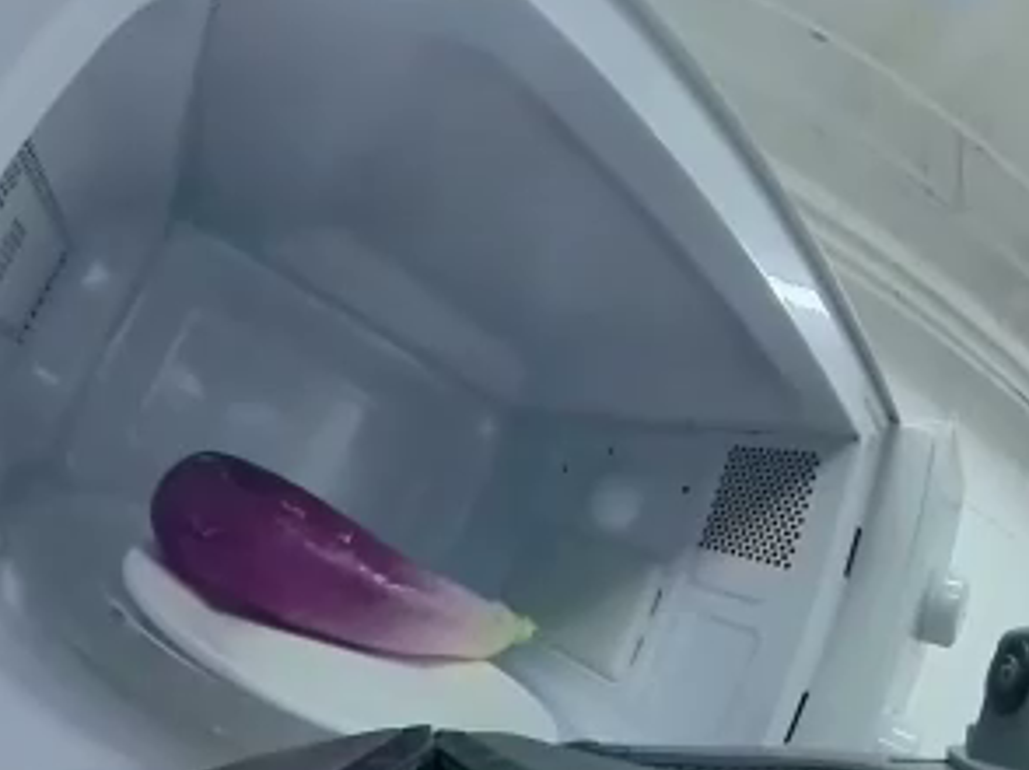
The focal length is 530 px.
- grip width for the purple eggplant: 3.7 cm.
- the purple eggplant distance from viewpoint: 15.2 cm.
